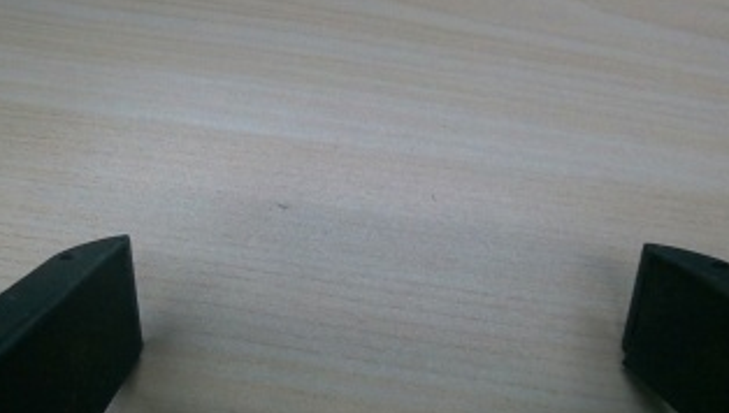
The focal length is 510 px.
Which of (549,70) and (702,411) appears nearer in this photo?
(702,411)

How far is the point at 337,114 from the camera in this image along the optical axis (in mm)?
87

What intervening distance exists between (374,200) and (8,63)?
0.236ft

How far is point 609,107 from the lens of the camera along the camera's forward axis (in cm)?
9.2

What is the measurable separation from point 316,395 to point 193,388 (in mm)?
16

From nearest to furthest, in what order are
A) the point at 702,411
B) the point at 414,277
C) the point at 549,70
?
the point at 702,411
the point at 414,277
the point at 549,70

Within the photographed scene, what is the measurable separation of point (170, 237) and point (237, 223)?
10 mm

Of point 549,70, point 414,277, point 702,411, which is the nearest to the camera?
point 702,411

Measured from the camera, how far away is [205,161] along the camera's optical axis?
8.1 cm

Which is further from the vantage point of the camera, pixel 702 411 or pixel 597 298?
pixel 597 298

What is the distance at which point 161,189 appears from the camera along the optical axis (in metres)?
0.08

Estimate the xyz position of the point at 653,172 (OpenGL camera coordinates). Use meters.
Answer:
(0.047, 0.005, -0.085)

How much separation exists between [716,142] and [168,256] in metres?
0.09

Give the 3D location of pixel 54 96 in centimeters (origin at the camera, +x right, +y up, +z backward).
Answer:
(-5.4, 1.9, -8.6)

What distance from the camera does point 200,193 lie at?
7.8 cm

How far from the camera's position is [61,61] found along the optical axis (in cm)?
9.0

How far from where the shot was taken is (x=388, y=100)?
0.09 metres

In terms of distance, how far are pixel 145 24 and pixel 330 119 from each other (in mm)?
43

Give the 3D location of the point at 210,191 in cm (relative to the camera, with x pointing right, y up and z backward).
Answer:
(-2.4, 0.2, -7.8)

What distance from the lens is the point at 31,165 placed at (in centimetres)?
7.8

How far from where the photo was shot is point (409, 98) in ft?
0.29

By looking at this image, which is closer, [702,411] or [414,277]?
[702,411]
